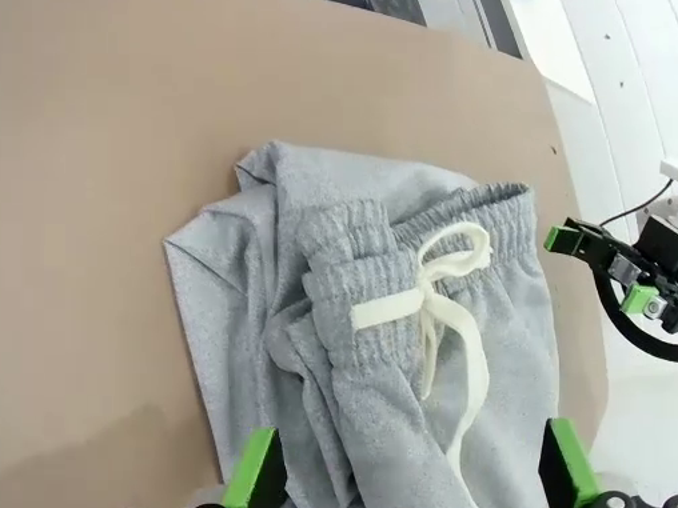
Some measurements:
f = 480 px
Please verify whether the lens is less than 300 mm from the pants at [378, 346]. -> yes
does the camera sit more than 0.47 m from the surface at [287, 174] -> no
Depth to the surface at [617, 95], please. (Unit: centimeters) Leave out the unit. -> 136.4
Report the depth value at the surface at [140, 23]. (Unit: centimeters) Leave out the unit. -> 19.1
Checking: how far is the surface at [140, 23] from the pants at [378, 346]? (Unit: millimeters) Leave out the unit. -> 177
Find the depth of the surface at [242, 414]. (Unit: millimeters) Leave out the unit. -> 203
